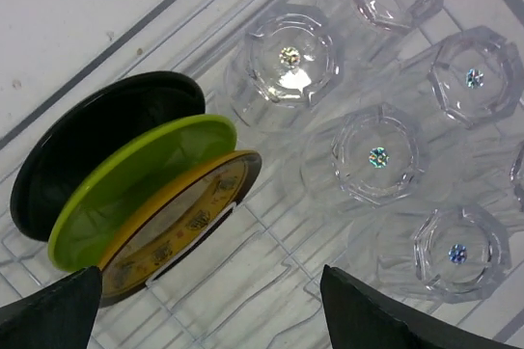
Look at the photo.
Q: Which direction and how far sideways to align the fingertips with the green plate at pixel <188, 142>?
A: Left by 14 millimetres.
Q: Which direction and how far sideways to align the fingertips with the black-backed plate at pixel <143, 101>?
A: Left by 38 millimetres.
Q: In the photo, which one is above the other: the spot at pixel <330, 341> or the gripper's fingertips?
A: The gripper's fingertips.
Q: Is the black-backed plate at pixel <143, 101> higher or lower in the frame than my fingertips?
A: Higher.
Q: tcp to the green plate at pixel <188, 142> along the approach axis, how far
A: Approx. 105 millimetres.
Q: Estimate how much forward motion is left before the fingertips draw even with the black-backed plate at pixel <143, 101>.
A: Approx. 112 millimetres.
